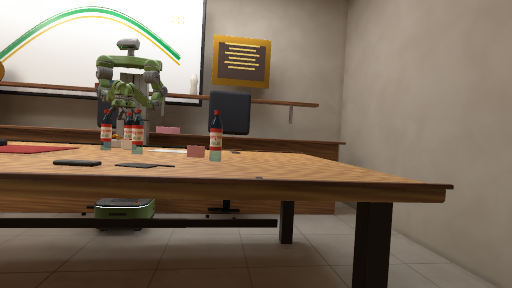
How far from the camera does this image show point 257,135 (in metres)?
3.85

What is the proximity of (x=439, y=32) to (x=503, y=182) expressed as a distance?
133.0 cm

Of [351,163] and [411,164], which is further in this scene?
[351,163]

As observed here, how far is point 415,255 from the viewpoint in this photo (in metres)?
2.17

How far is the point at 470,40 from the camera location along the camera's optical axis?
200.9cm

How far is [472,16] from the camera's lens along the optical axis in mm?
2002

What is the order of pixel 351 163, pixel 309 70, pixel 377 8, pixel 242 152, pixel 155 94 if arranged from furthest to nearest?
pixel 309 70, pixel 351 163, pixel 377 8, pixel 155 94, pixel 242 152

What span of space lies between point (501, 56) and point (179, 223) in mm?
2585

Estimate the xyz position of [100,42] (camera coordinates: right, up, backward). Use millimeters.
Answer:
(-1891, 1234, -3259)

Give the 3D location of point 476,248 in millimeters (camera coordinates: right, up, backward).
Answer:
(1555, -737, -1890)

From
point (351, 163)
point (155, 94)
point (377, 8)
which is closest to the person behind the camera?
point (155, 94)

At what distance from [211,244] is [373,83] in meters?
2.59

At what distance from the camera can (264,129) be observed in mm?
3866

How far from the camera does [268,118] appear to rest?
386.8cm

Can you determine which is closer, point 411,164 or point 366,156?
point 411,164

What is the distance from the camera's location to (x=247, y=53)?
3.52m

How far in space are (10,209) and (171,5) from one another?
286.3cm

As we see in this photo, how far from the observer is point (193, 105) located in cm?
346.2

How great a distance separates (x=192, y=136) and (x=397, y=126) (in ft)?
7.04

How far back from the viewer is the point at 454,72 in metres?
2.13

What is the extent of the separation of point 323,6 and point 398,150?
2.44 m

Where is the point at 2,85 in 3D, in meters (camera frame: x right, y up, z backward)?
(-2.842, 0.656, -3.004)
